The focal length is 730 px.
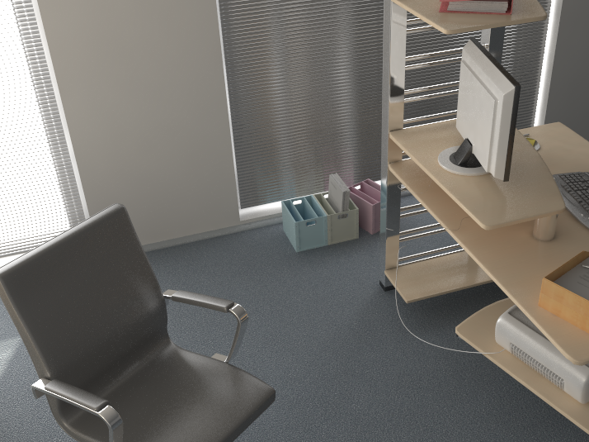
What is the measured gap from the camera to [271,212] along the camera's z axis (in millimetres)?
4291

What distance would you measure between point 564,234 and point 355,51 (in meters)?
1.73

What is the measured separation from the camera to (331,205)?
4.15 meters

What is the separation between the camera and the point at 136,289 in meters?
2.49

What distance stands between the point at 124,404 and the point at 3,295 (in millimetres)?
549

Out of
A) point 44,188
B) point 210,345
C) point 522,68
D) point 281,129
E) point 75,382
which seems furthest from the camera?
point 522,68

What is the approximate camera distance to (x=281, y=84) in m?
3.96

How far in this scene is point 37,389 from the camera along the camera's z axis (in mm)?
2249

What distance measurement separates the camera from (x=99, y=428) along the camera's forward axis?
235cm

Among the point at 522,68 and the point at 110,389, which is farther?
the point at 522,68

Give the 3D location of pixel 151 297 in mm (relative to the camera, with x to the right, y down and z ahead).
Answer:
(-492, 262, 2537)

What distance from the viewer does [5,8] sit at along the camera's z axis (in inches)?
132

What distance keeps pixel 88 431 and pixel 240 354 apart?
1.08 m

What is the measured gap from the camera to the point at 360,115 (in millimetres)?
4209

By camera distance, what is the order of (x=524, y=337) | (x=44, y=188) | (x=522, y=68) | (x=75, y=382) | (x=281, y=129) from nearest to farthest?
1. (x=75, y=382)
2. (x=524, y=337)
3. (x=44, y=188)
4. (x=281, y=129)
5. (x=522, y=68)

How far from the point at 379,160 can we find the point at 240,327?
7.36 feet

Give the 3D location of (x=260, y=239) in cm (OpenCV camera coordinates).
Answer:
(-19, 10, 415)

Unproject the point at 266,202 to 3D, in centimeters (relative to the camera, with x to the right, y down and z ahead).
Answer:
(-16, -11, 430)

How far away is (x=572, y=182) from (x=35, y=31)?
8.19 ft

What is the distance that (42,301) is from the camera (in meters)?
2.25

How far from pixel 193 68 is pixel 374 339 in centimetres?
160

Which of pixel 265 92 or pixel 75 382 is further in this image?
pixel 265 92
